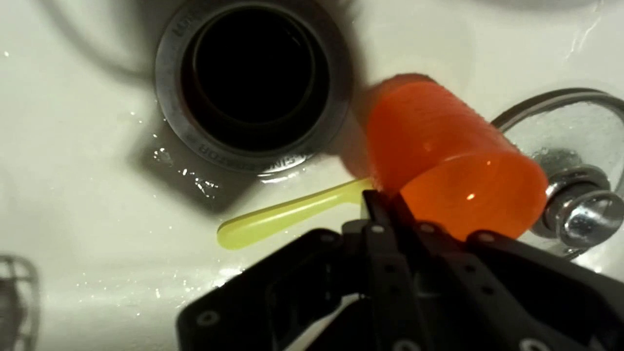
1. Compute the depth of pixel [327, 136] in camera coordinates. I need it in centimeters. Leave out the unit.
23.3
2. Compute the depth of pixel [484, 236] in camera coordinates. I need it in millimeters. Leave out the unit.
120
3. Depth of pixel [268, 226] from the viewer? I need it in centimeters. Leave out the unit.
25.1
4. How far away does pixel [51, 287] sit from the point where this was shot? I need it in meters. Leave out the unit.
0.238
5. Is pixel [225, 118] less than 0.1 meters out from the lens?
no
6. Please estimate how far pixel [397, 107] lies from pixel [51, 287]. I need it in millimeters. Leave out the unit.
249
